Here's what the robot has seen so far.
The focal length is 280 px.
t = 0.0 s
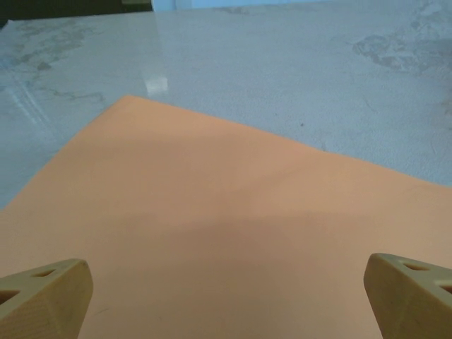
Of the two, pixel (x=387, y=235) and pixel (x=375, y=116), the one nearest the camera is pixel (x=387, y=235).
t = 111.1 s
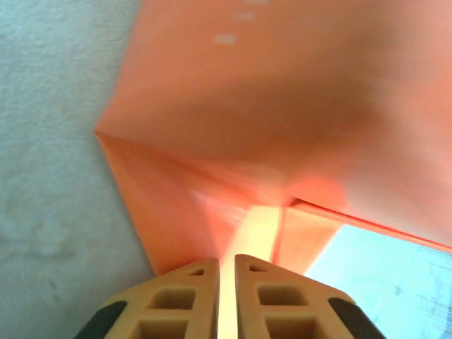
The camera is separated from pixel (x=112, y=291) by 8.0 centimeters.
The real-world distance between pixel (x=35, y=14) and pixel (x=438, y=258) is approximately 49.3 centimeters.
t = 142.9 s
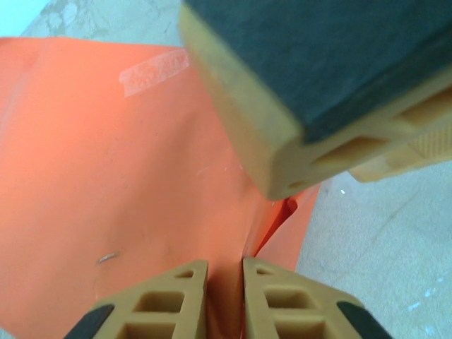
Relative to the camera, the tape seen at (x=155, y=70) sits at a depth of 16.6 centimeters.
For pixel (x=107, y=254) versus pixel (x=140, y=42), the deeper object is pixel (x=140, y=42).
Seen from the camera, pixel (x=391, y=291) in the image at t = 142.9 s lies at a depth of 12.8 centimeters.
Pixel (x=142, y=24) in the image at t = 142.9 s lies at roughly 25.5 centimeters from the camera.
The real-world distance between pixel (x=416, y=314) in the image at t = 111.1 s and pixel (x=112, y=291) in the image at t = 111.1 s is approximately 38.7 centimeters.
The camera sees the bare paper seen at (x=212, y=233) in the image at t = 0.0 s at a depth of 18.1 centimeters.
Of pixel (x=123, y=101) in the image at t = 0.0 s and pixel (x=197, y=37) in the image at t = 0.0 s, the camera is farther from pixel (x=197, y=37) in the image at t = 0.0 s.
